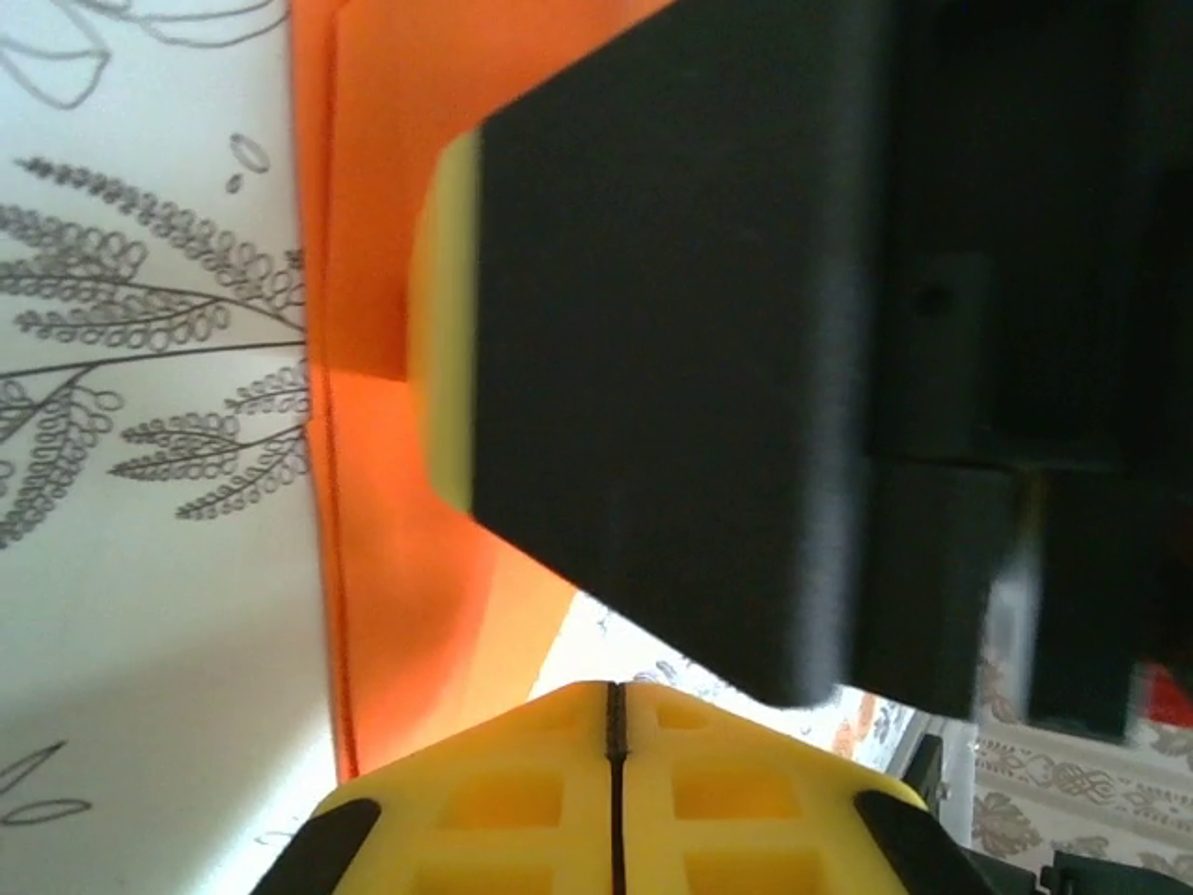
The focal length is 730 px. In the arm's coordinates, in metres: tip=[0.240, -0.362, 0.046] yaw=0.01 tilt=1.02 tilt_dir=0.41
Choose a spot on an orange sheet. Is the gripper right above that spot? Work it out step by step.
Orange sheet: pixel (444, 619)
Where the gripper would land: (450, 663)
Gap right in the picture ~ -0.001 m
Gap up in the picture ~ 0.007 m
Picture right, in the arm's axes = (cos(yaw), sin(yaw)) = (cos(0.01), sin(0.01)) = (1.000, 0.010)
Picture up, in the arm's axes = (-sin(yaw), cos(yaw)) = (-0.010, 1.000)
Move = gap right * picture right + gap up * picture up = -0.001 * (1.000, 0.010) + 0.007 * (-0.010, 1.000) = (-0.001, 0.007) m
Goal = tip + move = (0.240, -0.362) + (-0.001, 0.007) = (0.239, -0.355) m
Length of the move = sqrt((-0.001)**2 + 0.007**2) = 0.007 m
Lined up (within 0.02 m)? 0.007 < 0.02, so yes
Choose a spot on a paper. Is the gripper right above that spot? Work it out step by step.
Paper: pixel (168, 731)
Where the gripper would land: (450, 663)
Gap right in the picture ~ -0.040 m
Gap up in the picture ~ 0.005 m (as if seen from straight overhead; perspective puts the point's pixel below the landing spot)
Picture right, in the arm's axes = (cos(yaw), sin(yaw)) = (cos(0.01), sin(0.01)) = (1.000, 0.010)
Picture up, in the arm's axes = (-sin(yaw), cos(yaw)) = (-0.010, 1.000)
Move = gap right * picture right + gap up * picture up = -0.040 * (1.000, 0.010) + 0.005 * (-0.010, 1.000) = (-0.040, 0.005) m
Goal = tip + move = (0.240, -0.362) + (-0.040, 0.005) = (0.200, -0.357) m
Length of the move = sqrt((-0.040)**2 + 0.005**2) = 0.040 m
Lined up (within 0.02 m)? 0.040 >= 0.02, so no
